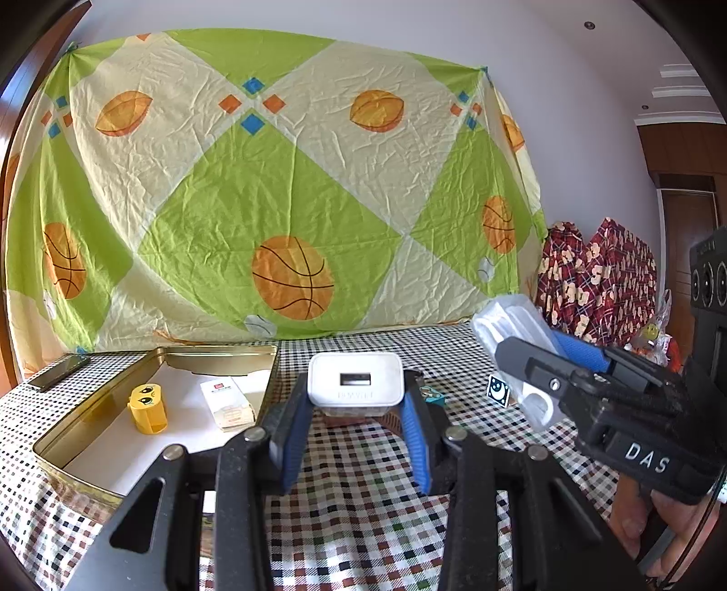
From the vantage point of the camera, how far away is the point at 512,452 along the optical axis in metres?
0.070

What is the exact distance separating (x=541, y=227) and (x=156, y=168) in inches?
41.51

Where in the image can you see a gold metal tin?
(82, 437)

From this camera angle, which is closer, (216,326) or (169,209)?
(169,209)

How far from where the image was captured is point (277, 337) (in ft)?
1.772

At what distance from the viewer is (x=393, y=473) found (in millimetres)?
199

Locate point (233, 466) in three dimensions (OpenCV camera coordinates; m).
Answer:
(-0.033, 0.042, 0.062)

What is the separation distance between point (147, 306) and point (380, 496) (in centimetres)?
51.4

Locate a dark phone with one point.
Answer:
[57,371]

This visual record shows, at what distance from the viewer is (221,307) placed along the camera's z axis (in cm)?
48.0

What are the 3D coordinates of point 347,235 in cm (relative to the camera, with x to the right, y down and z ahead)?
(-1.5, -14.7, 52.7)

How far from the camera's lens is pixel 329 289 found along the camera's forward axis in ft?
1.745

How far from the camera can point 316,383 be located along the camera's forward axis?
10.5cm

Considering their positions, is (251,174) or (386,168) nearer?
(251,174)

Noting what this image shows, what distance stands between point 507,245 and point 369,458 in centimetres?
67.8

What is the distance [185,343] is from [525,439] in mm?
579

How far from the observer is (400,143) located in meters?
0.532

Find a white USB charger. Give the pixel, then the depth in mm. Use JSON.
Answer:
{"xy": [356, 380], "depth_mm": 108}

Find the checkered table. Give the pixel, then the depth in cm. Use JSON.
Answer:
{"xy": [364, 500], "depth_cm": 16.9}

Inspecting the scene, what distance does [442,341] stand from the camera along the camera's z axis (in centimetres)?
53.7

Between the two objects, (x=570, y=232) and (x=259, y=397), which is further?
(x=570, y=232)
